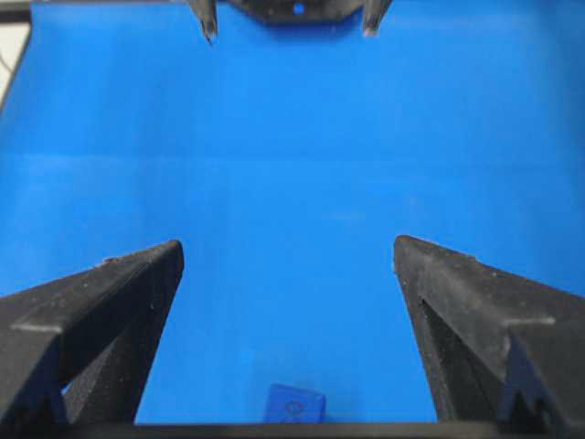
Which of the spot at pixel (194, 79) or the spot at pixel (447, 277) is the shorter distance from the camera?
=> The spot at pixel (447, 277)
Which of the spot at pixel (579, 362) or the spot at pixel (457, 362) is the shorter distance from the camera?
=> The spot at pixel (579, 362)
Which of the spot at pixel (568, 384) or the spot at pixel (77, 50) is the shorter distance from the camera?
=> The spot at pixel (568, 384)
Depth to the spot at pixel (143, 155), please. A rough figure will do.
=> 0.57 meters
